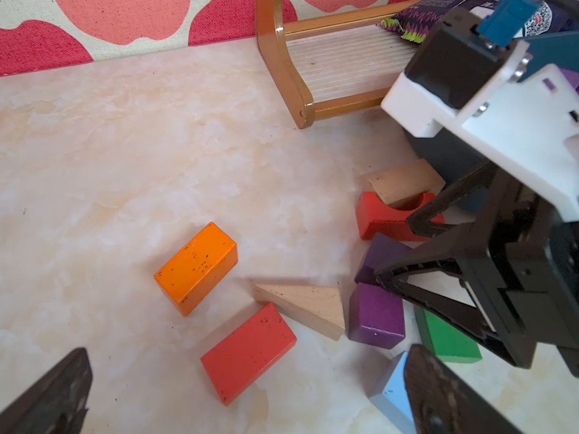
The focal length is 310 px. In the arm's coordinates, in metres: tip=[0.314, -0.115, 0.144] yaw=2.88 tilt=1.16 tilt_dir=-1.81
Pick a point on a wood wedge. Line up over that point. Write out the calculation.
Wood wedge: pixel (305, 310)
Where the gripper would land: (252, 409)
Offset right in the image ≈ 0.038 m
Offset up in the image ≈ 0.049 m
Image right, in the arm's axes = (cos(yaw), sin(yaw)) = (cos(2.88), sin(2.88)) = (-0.966, 0.259)
Image up, in the arm's axes = (-sin(yaw), cos(yaw)) = (-0.259, -0.966)
Move = offset right × image right + offset up × image up = 0.038 × (-0.966, 0.259) + 0.049 × (-0.259, -0.966) = (-0.049, -0.037) m
Target = tip + move = (0.314, -0.115) + (-0.049, -0.037) = (0.265, -0.152) m
Length of the move = √((-0.049)² + (-0.037)²) = 0.061 m
Lined up already (within 0.02 m)? 0.061 ≥ 0.02, so no
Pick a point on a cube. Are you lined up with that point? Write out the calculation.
Cube: pixel (376, 316)
Where the gripper would land: (252, 409)
Offset right in the image ≈ 0.082 m
Offset up in the image ≈ 0.044 m
Image right, in the arm's axes = (cos(yaw), sin(yaw)) = (cos(2.88), sin(2.88)) = (-0.966, 0.259)
Image up, in the arm's axes = (-sin(yaw), cos(yaw)) = (-0.259, -0.966)
Move = offset right × image right + offset up × image up = 0.082 × (-0.966, 0.259) + 0.044 × (-0.259, -0.966) = (-0.091, -0.021) m
Target = tip + move = (0.314, -0.115) + (-0.091, -0.021) = (0.223, -0.136) m
Length of the move = √((-0.091)² + (-0.021)²) = 0.093 m
Lined up (within 0.02 m)? 0.093 ≥ 0.02, so no
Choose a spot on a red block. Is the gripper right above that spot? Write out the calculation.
Red block: pixel (246, 351)
Where the gripper would land: (252, 409)
Offset right in the image ≈ -0.002 m
Offset up in the image ≈ 0.028 m
Image right, in the arm's axes = (cos(yaw), sin(yaw)) = (cos(2.88), sin(2.88)) = (-0.966, 0.259)
Image up, in the arm's axes = (-sin(yaw), cos(yaw)) = (-0.259, -0.966)
Move = offset right × image right + offset up × image up = -0.002 × (-0.966, 0.259) + 0.028 × (-0.259, -0.966) = (-0.005, -0.028) m
Target = tip + move = (0.314, -0.115) + (-0.005, -0.028) = (0.309, -0.143) m
Length of the move = √((-0.005)² + (-0.028)²) = 0.028 m
Lined up (within 0.02 m)? 0.028 ≥ 0.02, so no
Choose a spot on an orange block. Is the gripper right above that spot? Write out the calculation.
Orange block: pixel (197, 268)
Where the gripper would land: (252, 409)
Offset right in the image ≈ -0.037 m
Offset up in the image ≈ 0.078 m
Image right, in the arm's axes = (cos(yaw), sin(yaw)) = (cos(2.88), sin(2.88)) = (-0.966, 0.259)
Image up, in the arm's axes = (-sin(yaw), cos(yaw)) = (-0.259, -0.966)
Move = offset right × image right + offset up × image up = -0.037 × (-0.966, 0.259) + 0.078 × (-0.259, -0.966) = (0.016, -0.085) m
Target = tip + move = (0.314, -0.115) + (0.016, -0.085) = (0.330, -0.200) m
Length of the move = √(0.016² + (-0.085)²) = 0.086 m
Lined up (within 0.02 m)? 0.086 ≥ 0.02, so no
